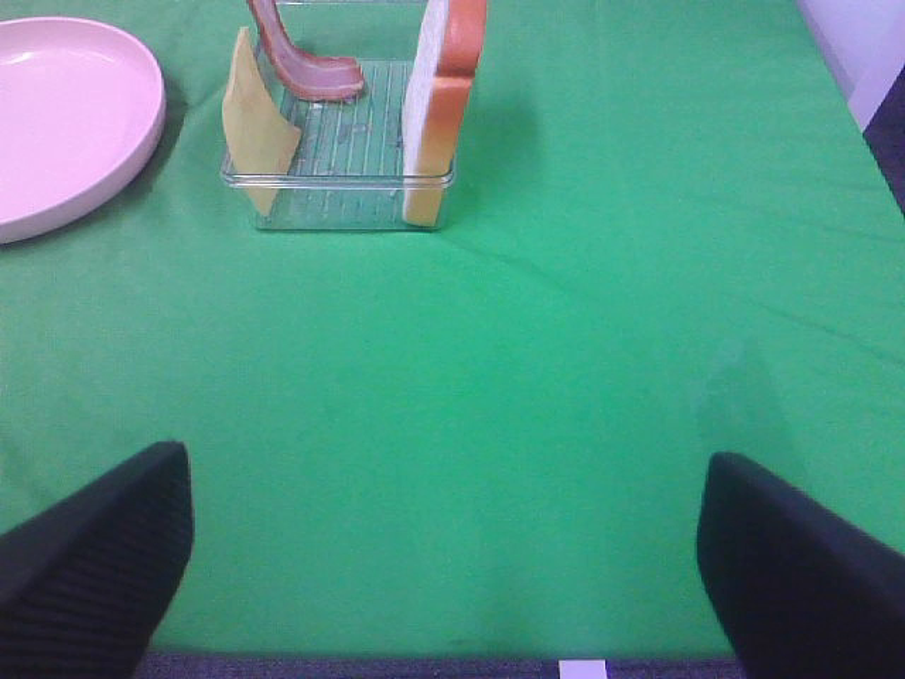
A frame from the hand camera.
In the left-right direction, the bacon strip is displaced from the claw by 3.5 inches to the left.
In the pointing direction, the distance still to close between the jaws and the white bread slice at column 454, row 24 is 10.5 inches.
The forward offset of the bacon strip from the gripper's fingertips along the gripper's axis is 17.0 inches.
